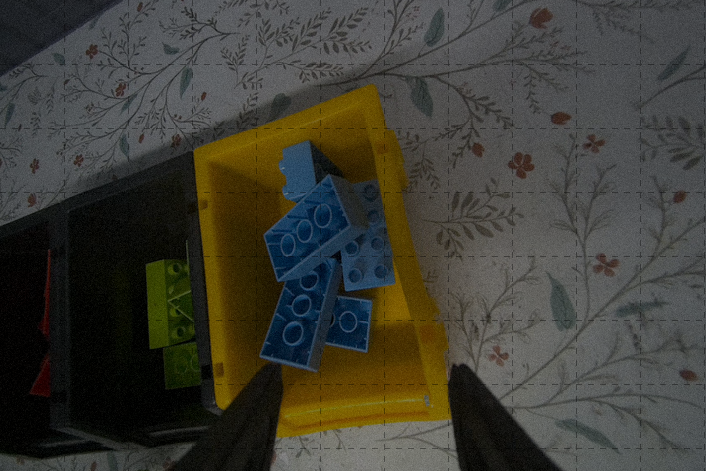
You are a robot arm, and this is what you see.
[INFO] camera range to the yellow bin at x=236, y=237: 18.0 cm
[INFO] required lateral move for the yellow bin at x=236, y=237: left
